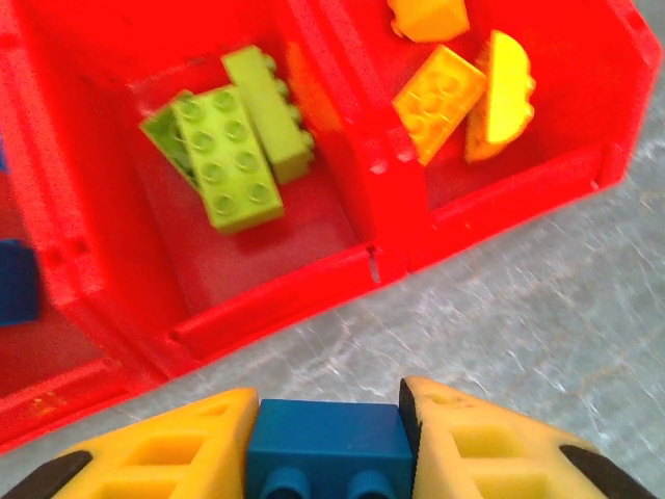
Q1. Where along the depth axis is the spot at pixel <196, 128>, counting from the camera?
A1. 189 mm.

Q2. What's the distance from my viewpoint to the spot at pixel <191, 188>?
A2. 228 mm.

Q3. What's the camera's distance to the spot at pixel <427, 163>?
A3. 231 mm.

Q4. What's the distance to the spot at pixel <406, 412> from the camera position?
A4. 81 mm.

Q5. If you stretched a string from the spot at pixel <191, 188> straight to the spot at pixel <196, 128>, how long would it be?
A5. 48 mm.

Q6. Camera-to-spot at pixel <167, 48> range?
A6. 219 mm.

Q7. Estimate how far from the lens the spot at pixel <116, 177> is.
A7. 191 mm.

Q8. Depth reading at the spot at pixel <657, 365>?
A8. 218 mm.

